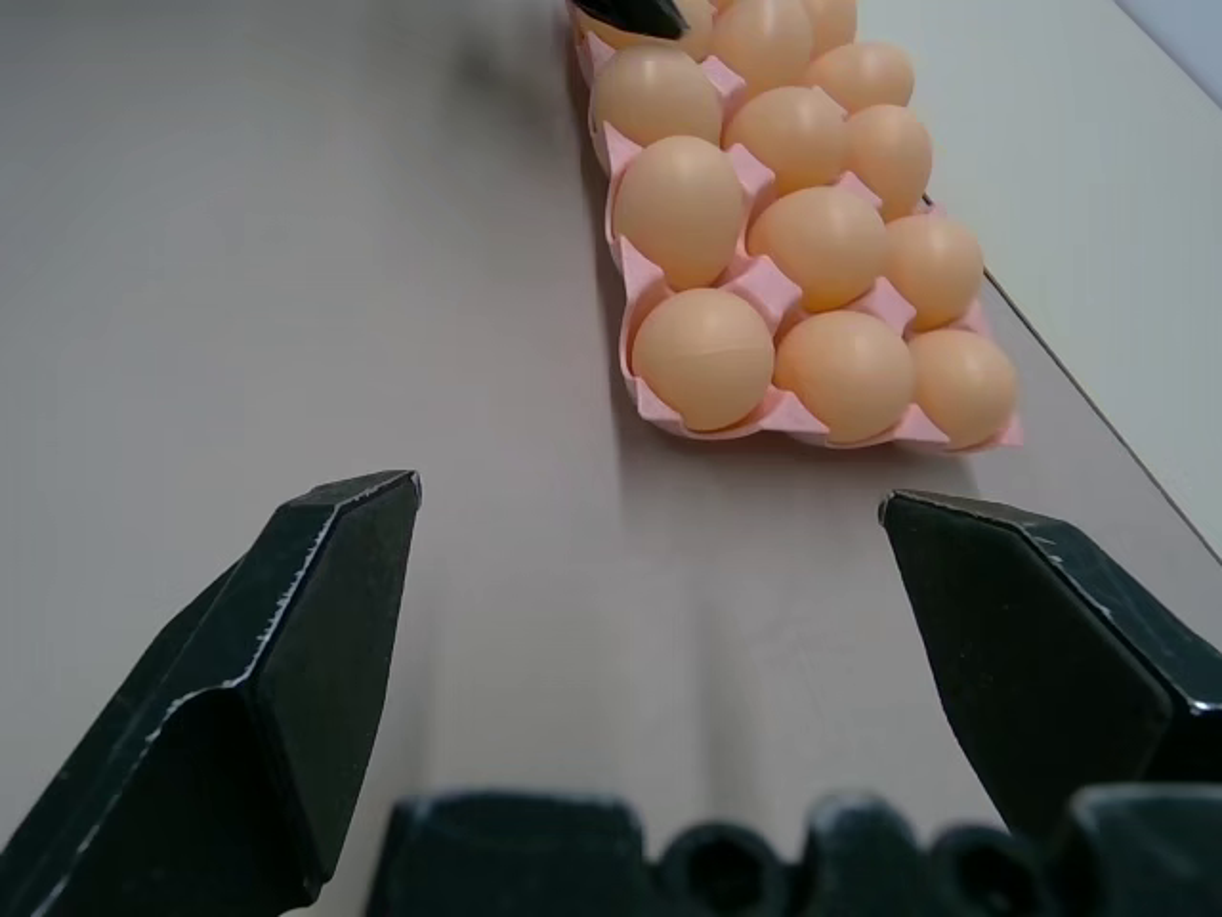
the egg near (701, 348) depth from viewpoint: 20cm
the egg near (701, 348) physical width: 4cm
